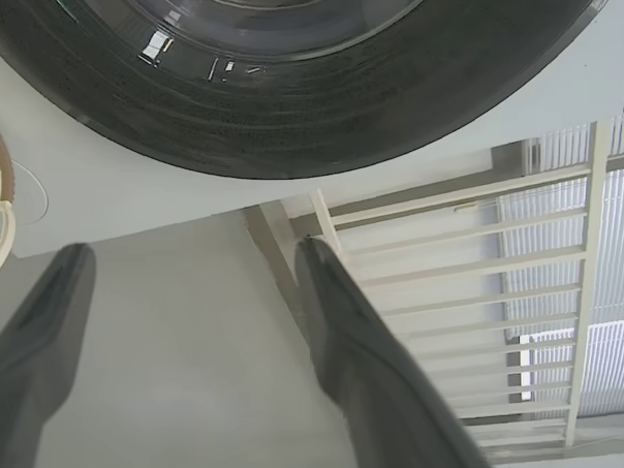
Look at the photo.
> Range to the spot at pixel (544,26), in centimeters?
About 36.4 cm from the camera.
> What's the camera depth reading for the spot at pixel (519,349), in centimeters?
The camera is 239.1 cm from the spot at pixel (519,349).
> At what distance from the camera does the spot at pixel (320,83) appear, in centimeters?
It's 40.2 cm away.
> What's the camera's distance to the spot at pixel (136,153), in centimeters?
Somewhere near 43.0 cm.
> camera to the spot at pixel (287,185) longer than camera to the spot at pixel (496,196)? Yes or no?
No.
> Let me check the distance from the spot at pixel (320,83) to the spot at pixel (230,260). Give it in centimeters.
108.5 cm or so.
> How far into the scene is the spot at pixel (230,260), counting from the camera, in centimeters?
Maybe 144.2 cm.
